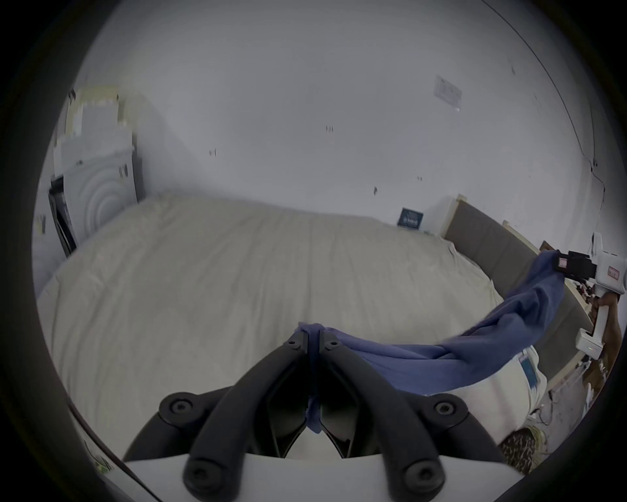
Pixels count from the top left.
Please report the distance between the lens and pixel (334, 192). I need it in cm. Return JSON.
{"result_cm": 102.7}
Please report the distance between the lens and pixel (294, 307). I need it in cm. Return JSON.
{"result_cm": 43.4}
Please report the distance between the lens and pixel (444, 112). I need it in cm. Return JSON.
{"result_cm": 72.0}
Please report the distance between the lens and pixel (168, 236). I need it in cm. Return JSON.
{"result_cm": 55.4}
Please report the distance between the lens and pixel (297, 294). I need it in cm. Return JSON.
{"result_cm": 47.0}
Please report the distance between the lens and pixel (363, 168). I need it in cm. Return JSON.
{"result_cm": 95.3}
